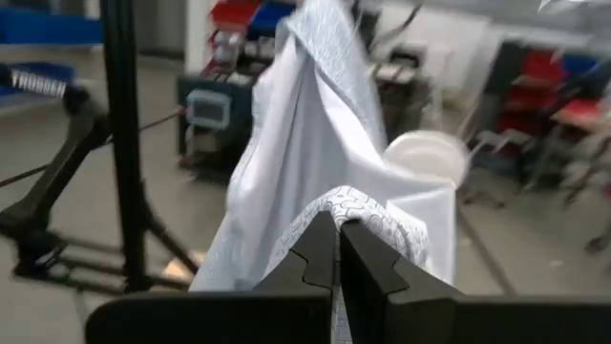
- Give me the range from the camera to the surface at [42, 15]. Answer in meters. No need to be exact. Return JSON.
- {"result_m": 3.0}
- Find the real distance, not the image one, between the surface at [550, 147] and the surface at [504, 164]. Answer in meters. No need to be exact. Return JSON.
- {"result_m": 0.5}
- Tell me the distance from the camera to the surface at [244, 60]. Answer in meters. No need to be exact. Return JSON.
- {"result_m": 2.4}
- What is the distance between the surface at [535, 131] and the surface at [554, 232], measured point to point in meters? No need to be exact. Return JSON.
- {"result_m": 1.4}
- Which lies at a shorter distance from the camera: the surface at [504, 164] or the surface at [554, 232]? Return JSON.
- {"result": "surface at [554, 232]"}
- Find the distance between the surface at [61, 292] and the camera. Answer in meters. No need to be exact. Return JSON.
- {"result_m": 1.4}
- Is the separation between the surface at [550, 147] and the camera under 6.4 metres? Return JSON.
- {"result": true}
